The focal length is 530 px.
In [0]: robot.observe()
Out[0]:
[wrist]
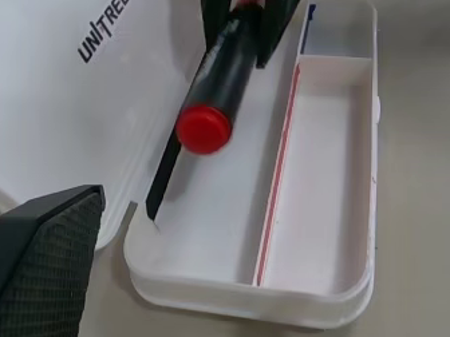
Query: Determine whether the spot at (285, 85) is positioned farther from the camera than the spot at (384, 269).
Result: yes
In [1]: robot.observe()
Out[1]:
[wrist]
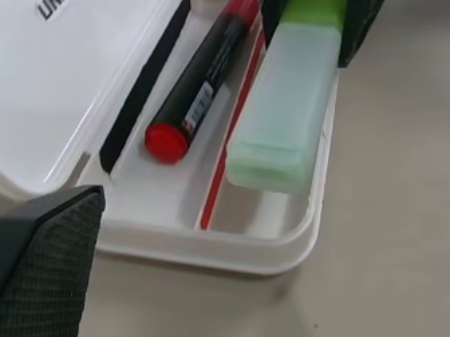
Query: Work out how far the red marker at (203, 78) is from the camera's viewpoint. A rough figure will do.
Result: 0.24 meters
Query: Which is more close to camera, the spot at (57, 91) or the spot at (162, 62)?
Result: the spot at (57, 91)
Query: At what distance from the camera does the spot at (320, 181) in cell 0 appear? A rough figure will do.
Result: 0.23 meters
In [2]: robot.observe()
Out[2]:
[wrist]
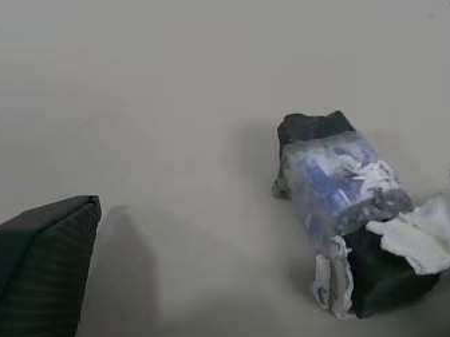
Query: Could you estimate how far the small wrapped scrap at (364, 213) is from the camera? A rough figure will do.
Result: 0.09 meters
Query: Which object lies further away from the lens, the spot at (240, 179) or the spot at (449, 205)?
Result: the spot at (240, 179)
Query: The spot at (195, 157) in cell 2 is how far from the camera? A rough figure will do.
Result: 0.12 meters
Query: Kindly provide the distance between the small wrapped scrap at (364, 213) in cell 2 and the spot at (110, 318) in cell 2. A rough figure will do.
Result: 0.05 meters
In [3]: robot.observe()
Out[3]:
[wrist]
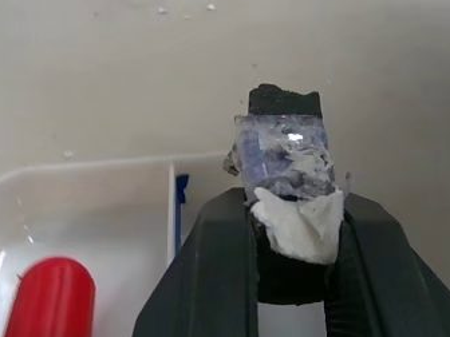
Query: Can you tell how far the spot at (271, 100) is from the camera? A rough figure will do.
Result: 0.11 meters
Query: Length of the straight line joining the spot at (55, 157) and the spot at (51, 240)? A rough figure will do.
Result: 0.03 meters
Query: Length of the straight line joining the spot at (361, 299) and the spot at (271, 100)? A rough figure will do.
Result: 0.05 meters
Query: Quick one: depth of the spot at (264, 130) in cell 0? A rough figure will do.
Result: 0.26 meters
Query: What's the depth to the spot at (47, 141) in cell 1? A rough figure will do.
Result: 0.21 meters
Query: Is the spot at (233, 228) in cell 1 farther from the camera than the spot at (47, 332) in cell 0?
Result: yes
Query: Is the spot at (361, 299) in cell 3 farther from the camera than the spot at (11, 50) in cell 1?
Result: no
